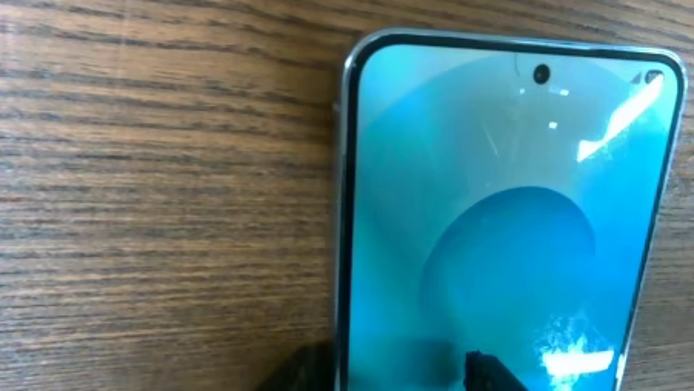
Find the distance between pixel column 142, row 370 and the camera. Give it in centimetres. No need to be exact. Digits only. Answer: 9
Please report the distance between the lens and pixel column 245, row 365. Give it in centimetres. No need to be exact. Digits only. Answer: 9
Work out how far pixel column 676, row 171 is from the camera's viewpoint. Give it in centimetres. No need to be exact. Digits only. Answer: 11
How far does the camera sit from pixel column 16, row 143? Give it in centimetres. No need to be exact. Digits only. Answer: 8
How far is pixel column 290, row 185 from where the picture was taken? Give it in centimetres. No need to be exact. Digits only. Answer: 9
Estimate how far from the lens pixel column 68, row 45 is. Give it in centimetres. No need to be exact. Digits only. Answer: 7
